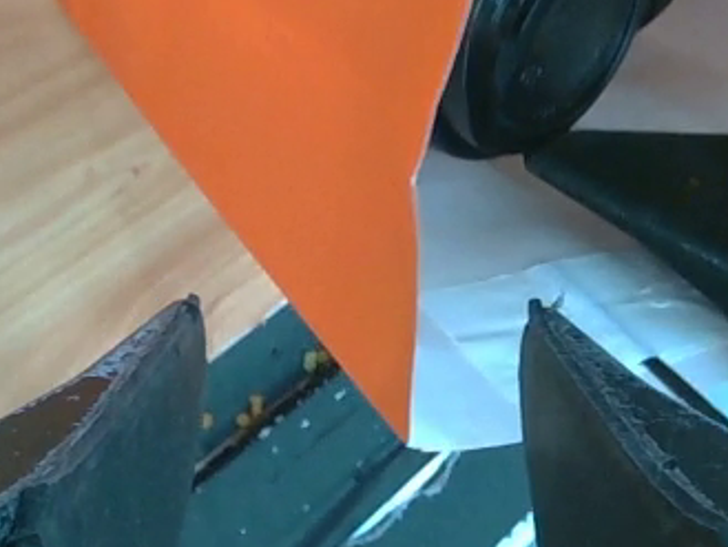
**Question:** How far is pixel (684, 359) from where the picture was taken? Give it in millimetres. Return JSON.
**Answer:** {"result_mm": 238}

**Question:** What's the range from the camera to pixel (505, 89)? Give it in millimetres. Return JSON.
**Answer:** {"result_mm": 240}

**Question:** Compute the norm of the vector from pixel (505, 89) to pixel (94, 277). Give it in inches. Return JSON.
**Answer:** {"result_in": 7.8}

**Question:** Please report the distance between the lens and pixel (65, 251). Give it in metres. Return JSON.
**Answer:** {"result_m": 0.367}

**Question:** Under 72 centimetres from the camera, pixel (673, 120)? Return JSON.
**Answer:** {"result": true}

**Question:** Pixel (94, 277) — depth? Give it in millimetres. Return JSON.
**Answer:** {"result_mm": 372}

